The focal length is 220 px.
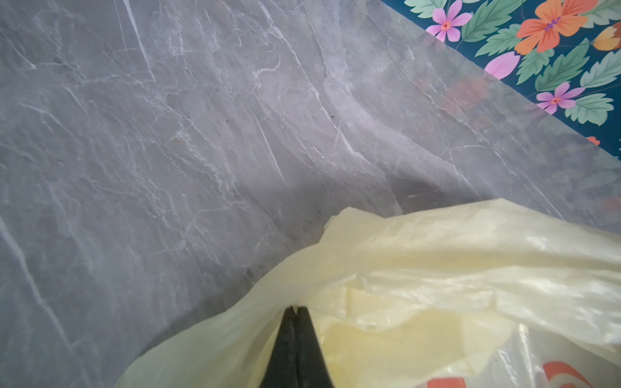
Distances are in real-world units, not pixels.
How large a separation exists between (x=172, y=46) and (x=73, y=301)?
18.6 centimetres

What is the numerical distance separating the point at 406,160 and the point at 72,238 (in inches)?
10.44

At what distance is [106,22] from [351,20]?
0.26m

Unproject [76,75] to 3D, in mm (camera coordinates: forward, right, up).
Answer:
(152, -156, 80)

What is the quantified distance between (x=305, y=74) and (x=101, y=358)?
0.809ft

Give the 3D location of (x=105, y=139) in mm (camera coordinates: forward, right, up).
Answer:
(144, -127, 35)

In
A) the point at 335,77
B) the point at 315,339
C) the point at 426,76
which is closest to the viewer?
the point at 315,339

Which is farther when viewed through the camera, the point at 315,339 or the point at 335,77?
the point at 335,77

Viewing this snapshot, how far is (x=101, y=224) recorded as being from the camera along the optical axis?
0.417 ft

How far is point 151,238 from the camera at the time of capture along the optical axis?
133 millimetres

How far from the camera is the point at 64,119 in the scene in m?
0.14

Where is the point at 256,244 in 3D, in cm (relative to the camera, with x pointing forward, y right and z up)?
(15.0, -2.9, -3.1)

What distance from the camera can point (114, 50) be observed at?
16.7cm

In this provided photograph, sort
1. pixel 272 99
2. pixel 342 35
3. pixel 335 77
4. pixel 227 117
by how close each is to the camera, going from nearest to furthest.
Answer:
pixel 227 117
pixel 272 99
pixel 335 77
pixel 342 35

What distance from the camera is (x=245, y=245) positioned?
0.15 m

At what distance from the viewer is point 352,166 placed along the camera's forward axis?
20.0 centimetres

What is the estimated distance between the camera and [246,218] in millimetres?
154

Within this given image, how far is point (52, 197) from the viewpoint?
125 millimetres

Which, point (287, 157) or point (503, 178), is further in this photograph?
point (503, 178)

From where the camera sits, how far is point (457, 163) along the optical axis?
24.9 centimetres

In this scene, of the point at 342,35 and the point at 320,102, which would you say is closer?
the point at 320,102

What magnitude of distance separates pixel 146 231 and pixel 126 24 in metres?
0.17

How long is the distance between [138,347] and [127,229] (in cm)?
6.1
